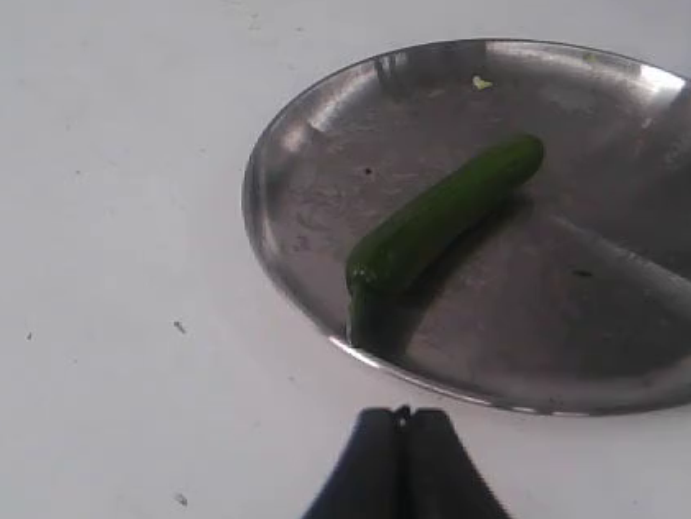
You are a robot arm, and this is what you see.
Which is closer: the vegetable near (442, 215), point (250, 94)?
The vegetable near (442, 215), it seems.
